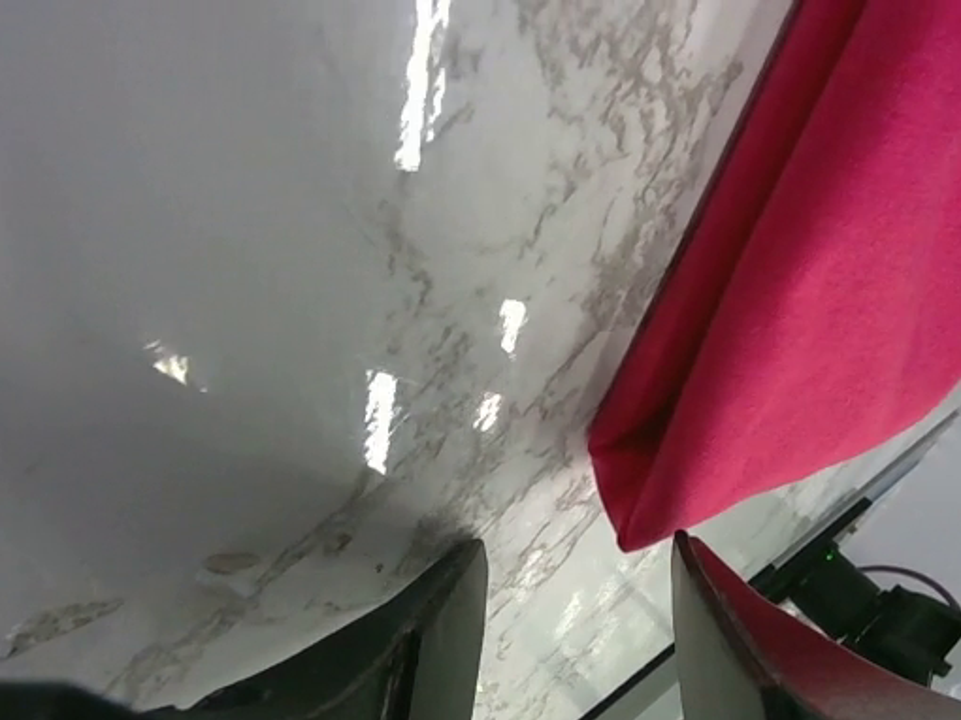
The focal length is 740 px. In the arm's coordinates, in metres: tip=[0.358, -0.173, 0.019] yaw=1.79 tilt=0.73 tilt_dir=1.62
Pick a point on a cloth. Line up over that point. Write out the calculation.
Cloth: at (894, 198)
Where the gripper would land: (527, 502)
Offset right in the image ~ 0.059 m
Offset up in the image ~ 0.060 m
Image right, in the arm's axes = (cos(yaw), sin(yaw)) = (cos(1.79), sin(1.79)) = (-0.217, 0.976)
Image up, in the arm's axes = (-sin(yaw), cos(yaw)) = (-0.976, -0.217)
Move = offset right * image right + offset up * image up = 0.059 * (-0.217, 0.976) + 0.060 * (-0.976, -0.217) = (-0.071, 0.045) m
New position = tip + move = (0.358, -0.173) + (-0.071, 0.045) = (0.287, -0.128) m
Length of the move = sqrt((-0.071)**2 + 0.045**2) = 0.084 m
Lined up before the move (within 0.02 m)? 0.084 >= 0.02, so no
